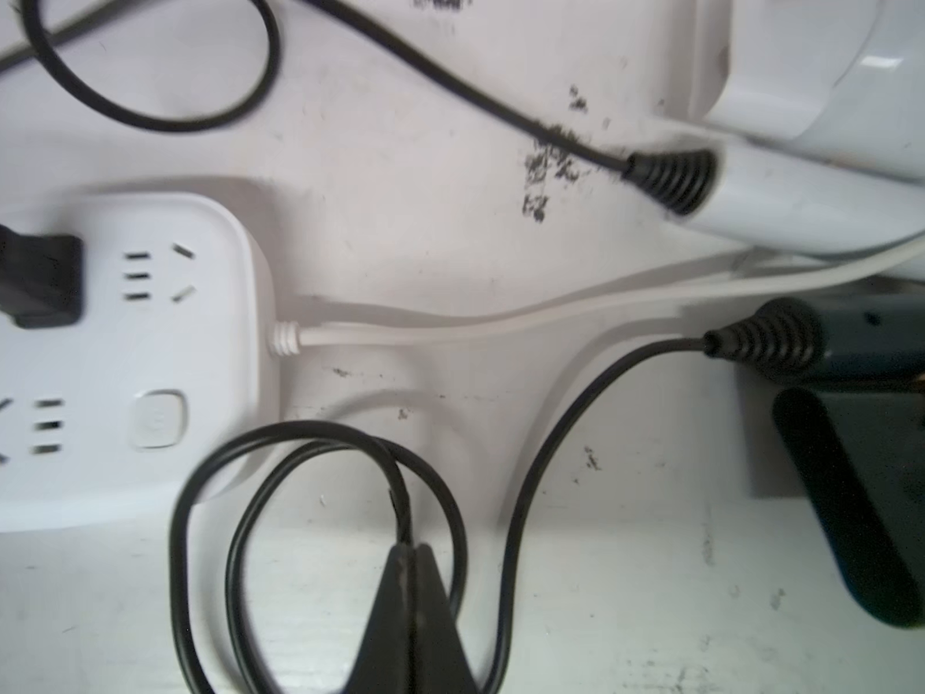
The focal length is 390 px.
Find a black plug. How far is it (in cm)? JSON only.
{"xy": [26, 270], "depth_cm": 10.6}
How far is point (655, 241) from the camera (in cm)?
17.3
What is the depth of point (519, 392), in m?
0.158
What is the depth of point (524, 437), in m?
0.156
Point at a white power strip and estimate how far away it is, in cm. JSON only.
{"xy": [72, 423], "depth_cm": 11.6}
